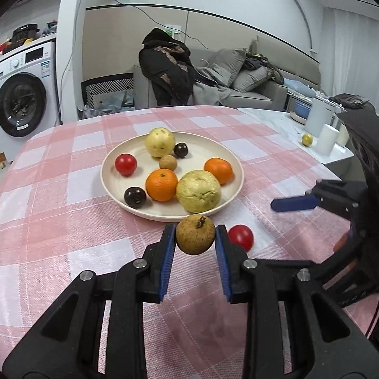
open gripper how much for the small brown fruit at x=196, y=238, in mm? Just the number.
25
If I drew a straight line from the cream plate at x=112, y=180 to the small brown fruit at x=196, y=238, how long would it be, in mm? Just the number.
167
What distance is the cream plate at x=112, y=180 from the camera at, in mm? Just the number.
224
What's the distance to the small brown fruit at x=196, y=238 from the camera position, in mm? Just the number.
106
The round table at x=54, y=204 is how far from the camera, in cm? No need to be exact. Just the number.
19
